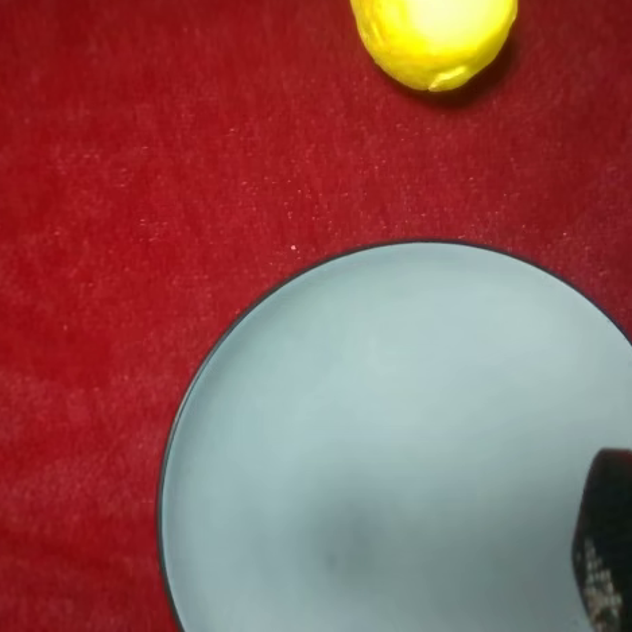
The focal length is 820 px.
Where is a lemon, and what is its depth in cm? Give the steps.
Location: (434, 31)
Endpoints: (361, 39), (506, 39)
Size in the image = 506 - 361 = 145 px
True size: about 6.0 cm
Depth = focal length * true size / size in the image = 820 * 6.0 / 145 = 33.9 cm
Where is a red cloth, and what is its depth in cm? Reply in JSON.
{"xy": [30, 229], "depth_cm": 35.8}
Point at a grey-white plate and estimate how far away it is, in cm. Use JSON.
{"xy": [419, 444], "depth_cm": 35.4}
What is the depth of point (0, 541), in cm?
34.2
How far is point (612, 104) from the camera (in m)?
0.382
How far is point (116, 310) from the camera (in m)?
0.356
